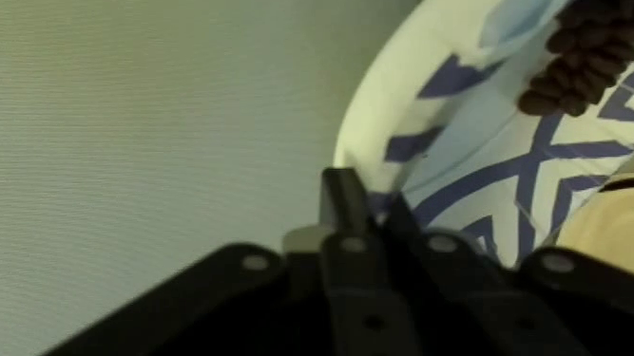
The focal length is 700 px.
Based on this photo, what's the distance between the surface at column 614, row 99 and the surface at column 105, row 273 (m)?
Roughly 0.270 meters in a straight line.
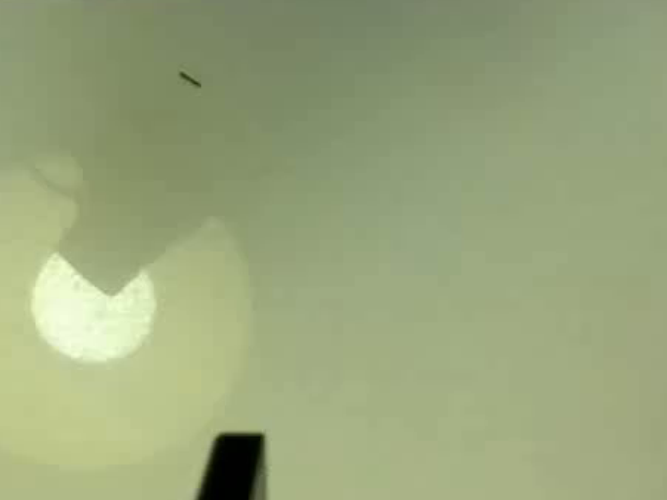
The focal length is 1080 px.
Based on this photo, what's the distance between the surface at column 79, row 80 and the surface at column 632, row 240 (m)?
Roughly 0.254 meters in a straight line.
